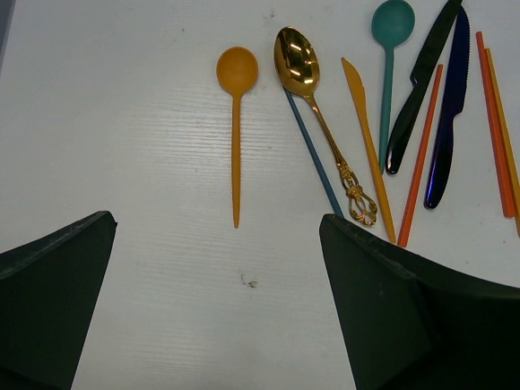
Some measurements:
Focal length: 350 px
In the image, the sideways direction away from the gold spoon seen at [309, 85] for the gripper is left.
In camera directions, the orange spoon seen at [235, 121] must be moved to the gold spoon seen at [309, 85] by 7.2cm right, 3.3cm up and 0.9cm back.
